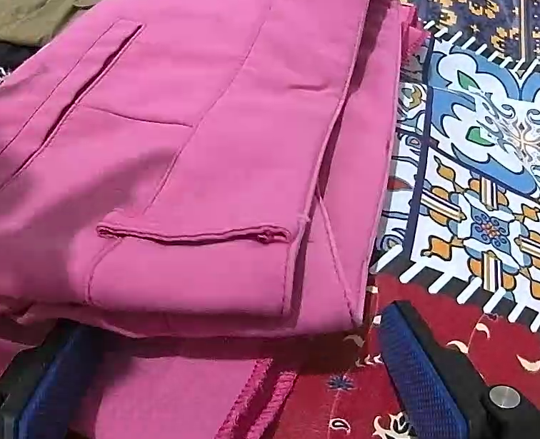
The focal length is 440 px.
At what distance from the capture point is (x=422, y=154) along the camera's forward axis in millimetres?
175

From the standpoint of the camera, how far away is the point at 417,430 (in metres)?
0.085

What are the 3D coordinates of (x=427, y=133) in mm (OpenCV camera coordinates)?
(70, -37, 186)

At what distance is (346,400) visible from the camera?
0.106 meters

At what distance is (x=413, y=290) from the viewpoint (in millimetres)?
132

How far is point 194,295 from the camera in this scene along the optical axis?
0.097m

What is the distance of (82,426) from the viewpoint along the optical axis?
3.72 inches

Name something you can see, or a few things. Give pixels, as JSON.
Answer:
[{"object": "pink pants", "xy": [181, 167]}, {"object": "patchwork bedspread", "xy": [523, 153]}]

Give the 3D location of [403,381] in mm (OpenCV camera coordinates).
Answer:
(32, 39, 97)

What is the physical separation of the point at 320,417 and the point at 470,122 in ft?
0.558

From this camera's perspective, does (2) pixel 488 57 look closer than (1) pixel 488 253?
No

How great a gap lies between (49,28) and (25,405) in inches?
18.03

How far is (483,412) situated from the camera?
2.81 inches

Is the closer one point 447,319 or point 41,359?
point 41,359

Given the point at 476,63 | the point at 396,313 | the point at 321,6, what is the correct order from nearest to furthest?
the point at 396,313 < the point at 321,6 < the point at 476,63

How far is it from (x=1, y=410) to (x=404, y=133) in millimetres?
173

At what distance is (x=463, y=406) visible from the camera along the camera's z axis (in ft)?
0.241

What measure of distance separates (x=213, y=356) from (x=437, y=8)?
0.271 metres
